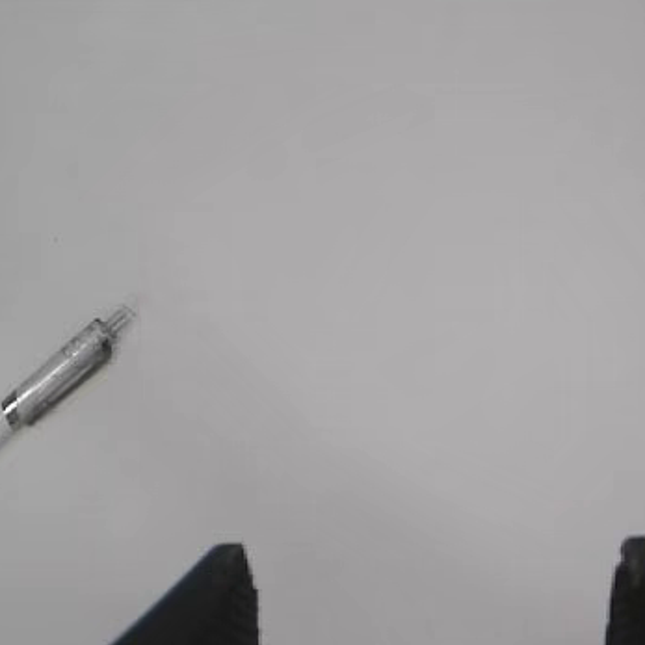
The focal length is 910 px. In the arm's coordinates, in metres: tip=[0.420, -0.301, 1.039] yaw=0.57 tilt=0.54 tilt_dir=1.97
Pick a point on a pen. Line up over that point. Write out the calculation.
Pen: at (90, 346)
Spot straight below the gripper: (354, 503)
Gap right in the image ≈ -0.107 m
Gap up in the image ≈ 0.064 m
Image right, in the arm's axes = (cos(yaw), sin(yaw)) = (cos(0.57), sin(0.57)) = (0.842, 0.540)
Image up, in the arm's axes = (-sin(yaw), cos(yaw)) = (-0.540, 0.842)
Move = gap right × image right + gap up × image up = -0.107 × (0.842, 0.540) + 0.064 × (-0.540, 0.842) = (-0.125, -0.004) m
New position = tip + move = (0.420, -0.301) + (-0.125, -0.004) = (0.295, -0.305) m
Length of the move = √((-0.125)² + (-0.004)²) = 0.125 m
Lined up before moving (within 0.02 m)? 0.125 ≥ 0.02, so no
